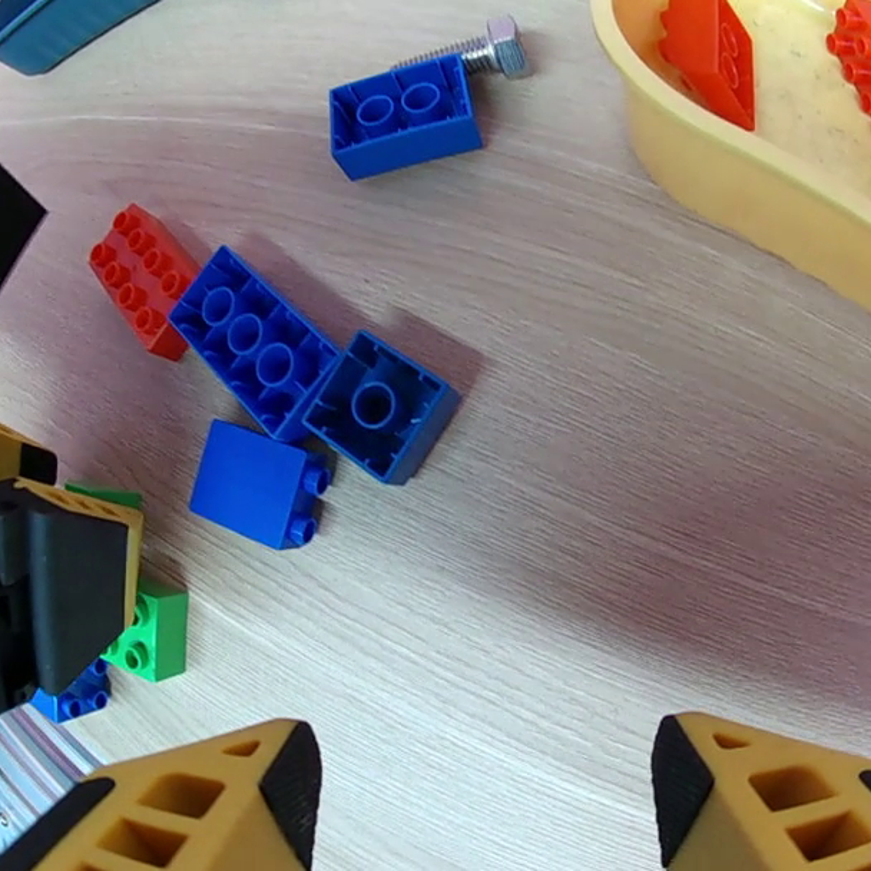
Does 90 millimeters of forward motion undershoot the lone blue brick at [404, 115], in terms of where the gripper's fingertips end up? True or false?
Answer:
true
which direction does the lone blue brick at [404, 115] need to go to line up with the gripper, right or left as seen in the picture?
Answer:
right
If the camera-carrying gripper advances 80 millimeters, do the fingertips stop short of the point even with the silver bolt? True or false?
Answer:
true
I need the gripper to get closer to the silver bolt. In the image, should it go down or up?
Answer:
up
